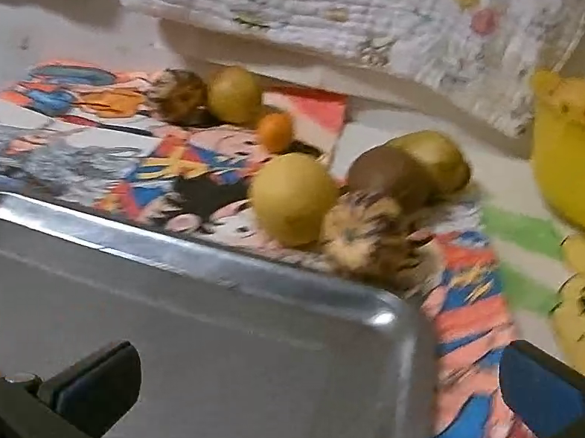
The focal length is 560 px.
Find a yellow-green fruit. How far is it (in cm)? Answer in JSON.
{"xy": [295, 190], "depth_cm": 33.0}
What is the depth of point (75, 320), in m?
0.254
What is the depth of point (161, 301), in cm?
28.0
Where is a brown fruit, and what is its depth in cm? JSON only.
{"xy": [385, 170], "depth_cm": 38.4}
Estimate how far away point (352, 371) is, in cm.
25.4
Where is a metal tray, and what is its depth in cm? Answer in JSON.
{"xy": [282, 378], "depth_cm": 24.4}
